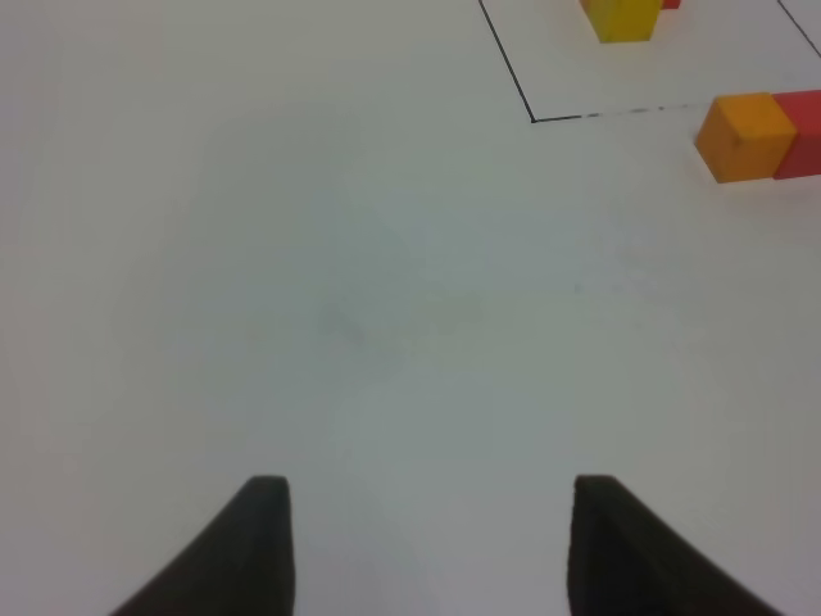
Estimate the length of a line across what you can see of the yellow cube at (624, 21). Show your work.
Actual span ~ 5.0 cm
Edges: (590, 21), (656, 21)
Span in the image = 656 - 590 = 66 px
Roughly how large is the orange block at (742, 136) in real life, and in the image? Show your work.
Actual span ~ 6.3 cm
Edges: (695, 142), (796, 131)
Span in the image = sqrt((796 - 695)**2 + (142 - 131)**2) = 102 px
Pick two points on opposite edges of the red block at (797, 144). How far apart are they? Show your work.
Actual span ~ 5.4 cm
Edges: (797, 93), (797, 176)
Span in the image = 176 - 93 = 83 px
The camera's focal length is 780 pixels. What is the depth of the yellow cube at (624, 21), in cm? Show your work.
Depth = focal length * actual span / span in the image = 780 * 5.0 / 66 = 59.1 cm
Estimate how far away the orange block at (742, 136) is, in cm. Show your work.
Depth = focal length * actual span / span in the image = 780 * 6.3 / 102 = 48.2 cm
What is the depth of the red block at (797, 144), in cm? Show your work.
Depth = focal length * actual span / span in the image = 780 * 5.4 / 83 = 50.7 cm
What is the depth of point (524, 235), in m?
0.483
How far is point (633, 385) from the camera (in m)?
0.420
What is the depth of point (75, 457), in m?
0.377
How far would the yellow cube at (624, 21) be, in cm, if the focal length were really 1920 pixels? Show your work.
Depth = focal length * actual span / span in the image = 1920 * 5.0 / 66 = 145.5 cm
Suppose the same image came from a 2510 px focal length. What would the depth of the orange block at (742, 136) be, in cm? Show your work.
Depth = focal length * actual span / span in the image = 2510 * 6.3 / 102 = 155.0 cm
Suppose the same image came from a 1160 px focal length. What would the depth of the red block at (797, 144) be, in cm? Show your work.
Depth = focal length * actual span / span in the image = 1160 * 5.4 / 83 = 75.5 cm
